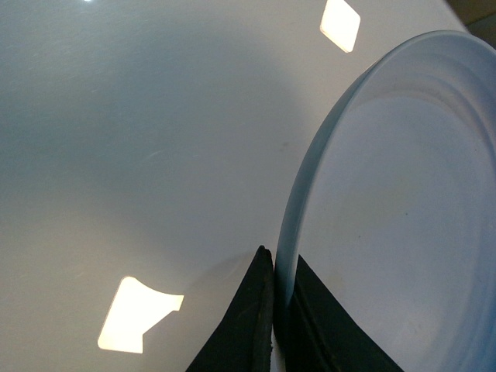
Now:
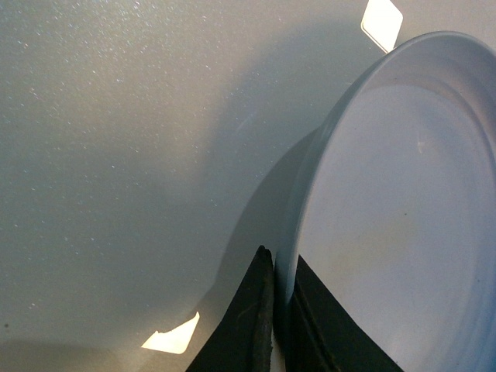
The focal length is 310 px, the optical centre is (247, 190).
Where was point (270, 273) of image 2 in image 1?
on the gripper
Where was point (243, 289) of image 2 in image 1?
on the gripper
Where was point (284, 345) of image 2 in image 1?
on the gripper
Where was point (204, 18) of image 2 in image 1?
out of view
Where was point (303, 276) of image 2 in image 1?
on the gripper
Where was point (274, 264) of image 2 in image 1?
on the gripper
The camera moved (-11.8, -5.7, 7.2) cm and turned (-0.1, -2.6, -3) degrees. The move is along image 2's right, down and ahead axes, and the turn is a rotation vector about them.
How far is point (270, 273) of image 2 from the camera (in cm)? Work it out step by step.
In image 1: it moves with the camera, so can't triangulate
Depth by eye ~ 8.2 cm
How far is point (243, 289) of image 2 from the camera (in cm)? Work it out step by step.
In image 1: it moves with the camera, so can't triangulate
Depth by eye ~ 7.7 cm
